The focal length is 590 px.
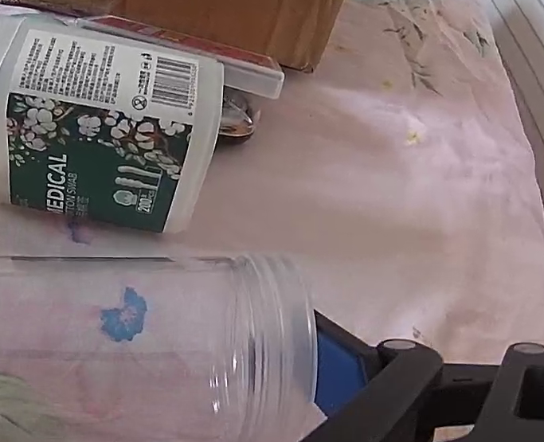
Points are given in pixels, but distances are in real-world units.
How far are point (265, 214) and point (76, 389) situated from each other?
13.5cm

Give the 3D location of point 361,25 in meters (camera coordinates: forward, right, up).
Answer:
(0.340, 0.057, 0.114)

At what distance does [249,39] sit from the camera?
274 millimetres

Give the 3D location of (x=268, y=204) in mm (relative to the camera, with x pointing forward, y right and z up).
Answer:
(237, -1, 7)

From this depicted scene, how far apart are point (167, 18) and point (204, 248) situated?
12.0 cm

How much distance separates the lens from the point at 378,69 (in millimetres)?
315

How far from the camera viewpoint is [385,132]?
28.2 cm

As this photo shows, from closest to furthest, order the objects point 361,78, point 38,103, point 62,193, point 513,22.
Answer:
point 38,103, point 62,193, point 361,78, point 513,22

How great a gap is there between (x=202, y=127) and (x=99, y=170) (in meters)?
0.04

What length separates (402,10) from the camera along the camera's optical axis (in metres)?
0.36

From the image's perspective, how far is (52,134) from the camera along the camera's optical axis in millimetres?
166

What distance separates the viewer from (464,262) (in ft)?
0.81

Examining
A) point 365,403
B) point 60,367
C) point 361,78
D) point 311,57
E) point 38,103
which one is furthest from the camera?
point 361,78

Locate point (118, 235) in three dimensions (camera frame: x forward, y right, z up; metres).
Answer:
(0.208, -0.055, -0.005)

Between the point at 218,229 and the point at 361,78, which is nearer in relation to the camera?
the point at 218,229

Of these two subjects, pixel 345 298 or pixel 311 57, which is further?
pixel 311 57

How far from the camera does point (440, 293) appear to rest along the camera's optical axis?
232 millimetres

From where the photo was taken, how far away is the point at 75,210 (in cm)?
19.5

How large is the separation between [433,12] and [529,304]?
214 millimetres

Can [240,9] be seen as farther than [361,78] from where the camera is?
No

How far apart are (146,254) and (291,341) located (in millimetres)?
100

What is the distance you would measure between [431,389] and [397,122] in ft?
0.72

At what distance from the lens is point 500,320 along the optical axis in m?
0.24
